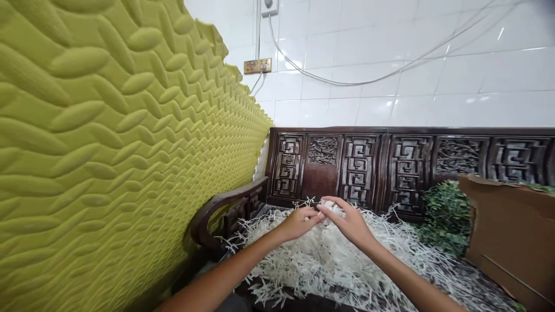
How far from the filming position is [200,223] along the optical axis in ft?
1.129

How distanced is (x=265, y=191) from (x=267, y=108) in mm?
670

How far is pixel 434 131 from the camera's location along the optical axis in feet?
2.100

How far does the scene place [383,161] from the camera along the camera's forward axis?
70.5 centimetres

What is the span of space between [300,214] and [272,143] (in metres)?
0.587

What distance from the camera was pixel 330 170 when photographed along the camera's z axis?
0.756m

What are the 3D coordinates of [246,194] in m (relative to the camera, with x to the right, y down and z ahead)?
(-0.128, 0.213, 0.592)

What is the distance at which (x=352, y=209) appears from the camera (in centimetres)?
31.4

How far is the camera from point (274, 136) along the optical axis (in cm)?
83.7

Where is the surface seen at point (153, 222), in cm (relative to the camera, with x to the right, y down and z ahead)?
(-18.7, 13.1, 20.6)

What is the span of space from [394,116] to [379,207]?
625 millimetres

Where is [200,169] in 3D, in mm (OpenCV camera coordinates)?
(-158, 33, 282)

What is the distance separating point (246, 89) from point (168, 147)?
25.2cm

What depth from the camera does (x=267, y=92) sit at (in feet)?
2.675

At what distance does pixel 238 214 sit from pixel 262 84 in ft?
3.068

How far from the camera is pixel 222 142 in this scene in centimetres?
32.8

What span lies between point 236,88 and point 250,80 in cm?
72.1

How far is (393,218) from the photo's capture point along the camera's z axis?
26.42 inches
